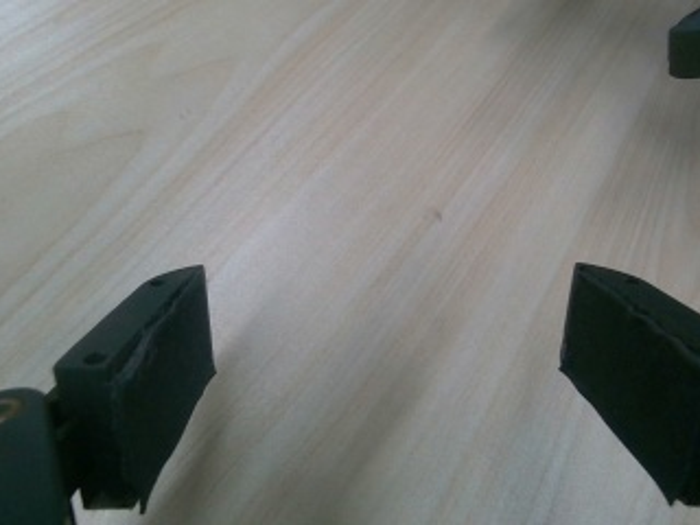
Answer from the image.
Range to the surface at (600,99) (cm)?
About 19.3 centimetres
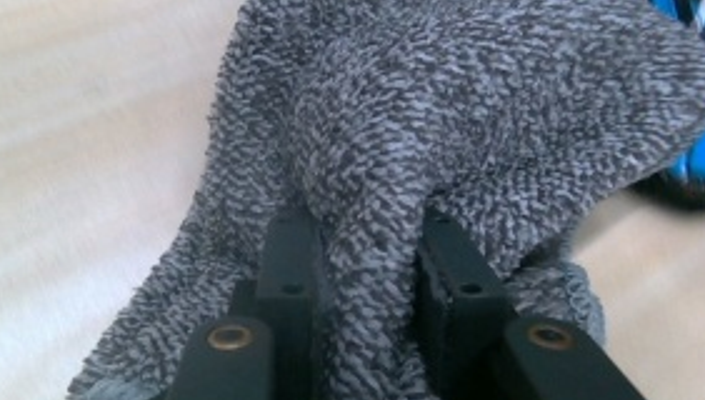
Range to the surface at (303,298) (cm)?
About 7.0 centimetres
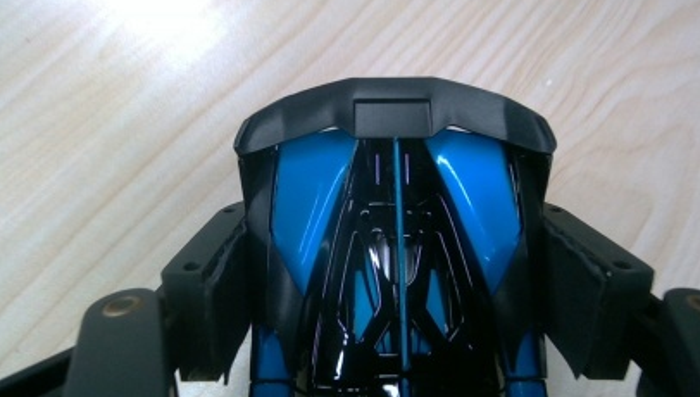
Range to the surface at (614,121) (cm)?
About 12.7 centimetres
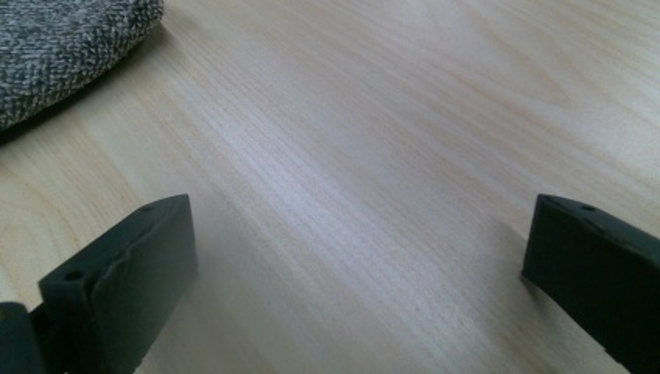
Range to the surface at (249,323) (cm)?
About 9.3 centimetres
